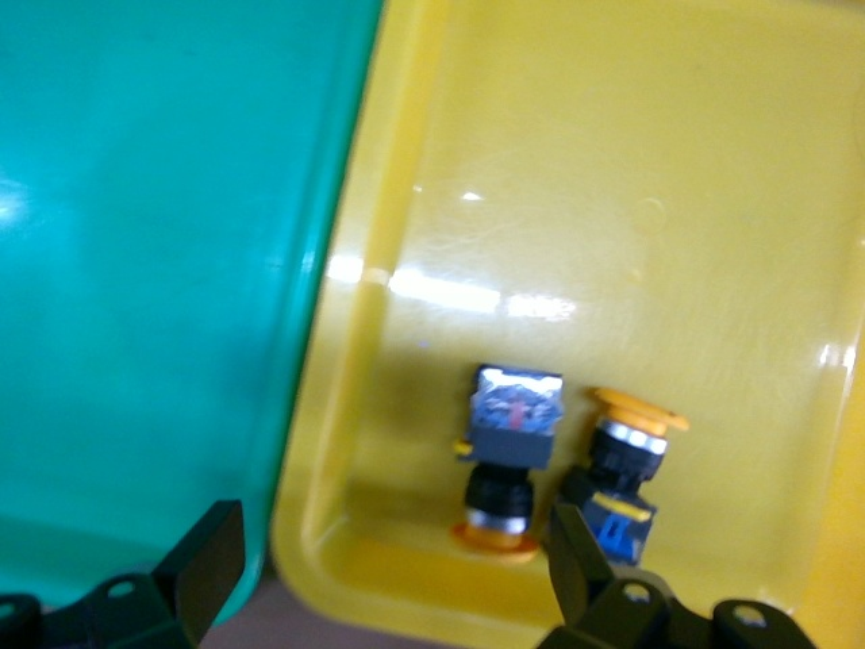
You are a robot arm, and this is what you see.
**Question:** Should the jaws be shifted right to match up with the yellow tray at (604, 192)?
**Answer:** Yes.

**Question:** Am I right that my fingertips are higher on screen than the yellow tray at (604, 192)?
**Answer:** No.

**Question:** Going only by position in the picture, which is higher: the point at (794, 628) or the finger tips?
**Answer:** The finger tips.

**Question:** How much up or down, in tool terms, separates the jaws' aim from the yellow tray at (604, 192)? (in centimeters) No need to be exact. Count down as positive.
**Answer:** -11

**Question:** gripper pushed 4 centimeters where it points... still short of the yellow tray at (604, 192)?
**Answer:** Yes.

